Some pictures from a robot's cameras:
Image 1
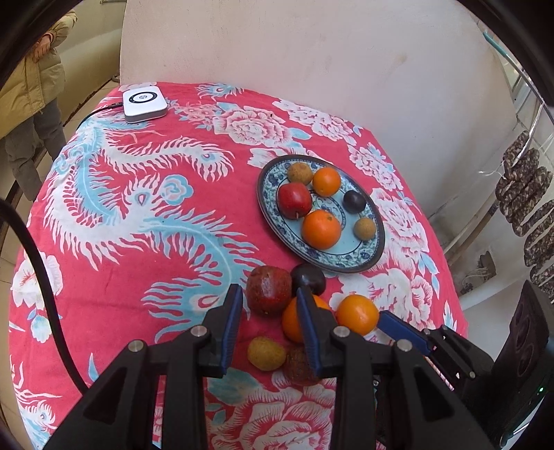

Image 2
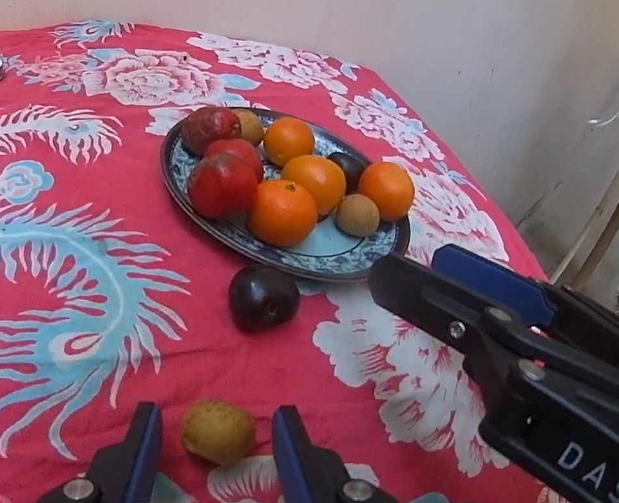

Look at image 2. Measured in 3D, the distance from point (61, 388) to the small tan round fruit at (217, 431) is 5.9 centimetres.
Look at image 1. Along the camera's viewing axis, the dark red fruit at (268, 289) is 12.8 centimetres out.
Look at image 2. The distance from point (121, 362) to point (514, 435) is 12.7 centimetres.
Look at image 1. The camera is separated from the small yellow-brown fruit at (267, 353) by 11.3 centimetres.
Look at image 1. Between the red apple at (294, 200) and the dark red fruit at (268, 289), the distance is 8.1 centimetres.
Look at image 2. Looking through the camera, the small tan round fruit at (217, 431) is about 10.8 centimetres away.
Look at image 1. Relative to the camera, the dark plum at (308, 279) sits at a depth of 14.7 centimetres.
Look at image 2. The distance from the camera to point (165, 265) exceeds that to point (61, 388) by 5.3 centimetres.
